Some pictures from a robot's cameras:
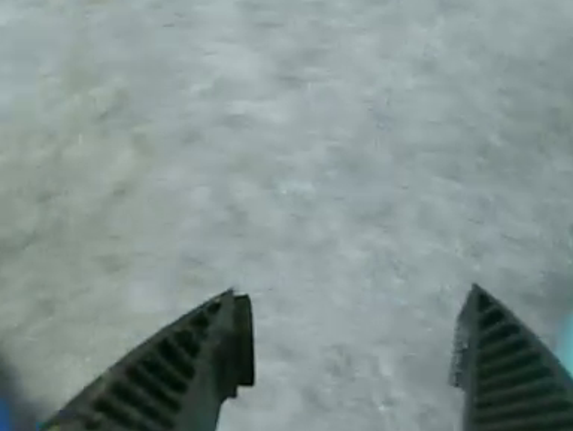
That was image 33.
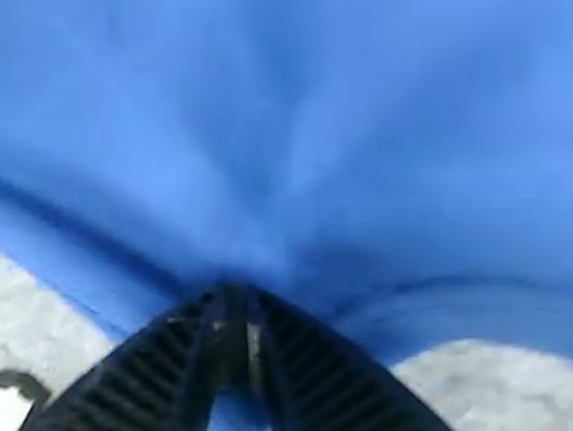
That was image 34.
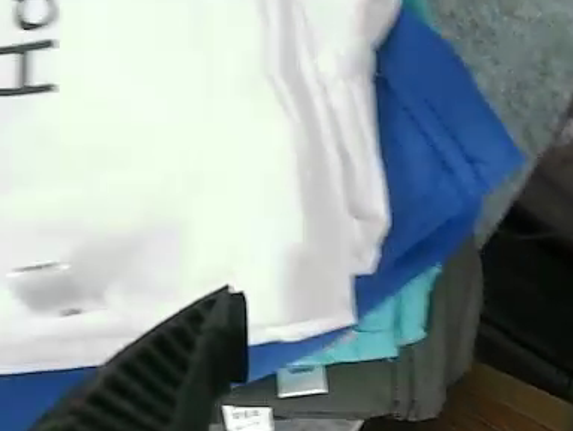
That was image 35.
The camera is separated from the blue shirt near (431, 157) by 8.4 inches.
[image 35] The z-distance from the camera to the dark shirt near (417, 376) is 8.9 inches.
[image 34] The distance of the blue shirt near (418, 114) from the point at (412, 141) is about 0.2 inches.
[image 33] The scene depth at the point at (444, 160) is 12.3 inches.
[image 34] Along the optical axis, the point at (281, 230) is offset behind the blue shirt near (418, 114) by 0.9 inches.
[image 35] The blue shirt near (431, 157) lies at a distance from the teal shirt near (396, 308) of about 2.0 inches.
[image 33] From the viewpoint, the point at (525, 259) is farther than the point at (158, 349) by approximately 7.4 inches.
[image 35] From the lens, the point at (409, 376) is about 8.9 inches away.
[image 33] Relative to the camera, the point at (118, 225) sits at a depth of 12.6 inches.
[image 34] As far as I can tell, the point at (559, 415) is 7.0 inches from the camera.
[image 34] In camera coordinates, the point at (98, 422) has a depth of 3.7 inches.
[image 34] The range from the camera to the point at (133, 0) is 4.6 inches.
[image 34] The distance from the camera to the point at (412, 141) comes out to 4.8 inches.
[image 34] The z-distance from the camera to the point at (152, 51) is 4.8 inches.
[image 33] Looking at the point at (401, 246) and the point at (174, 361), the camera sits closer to the point at (174, 361).
